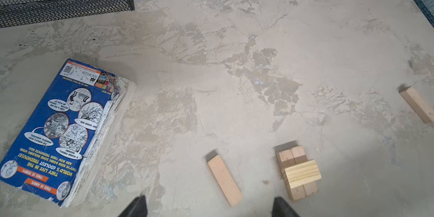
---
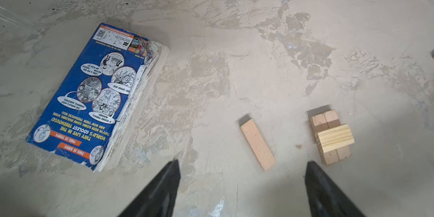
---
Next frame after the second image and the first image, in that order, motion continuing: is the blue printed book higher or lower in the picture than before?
Lower.

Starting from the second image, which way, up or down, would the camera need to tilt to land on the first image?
Up.

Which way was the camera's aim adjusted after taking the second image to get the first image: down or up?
Up.

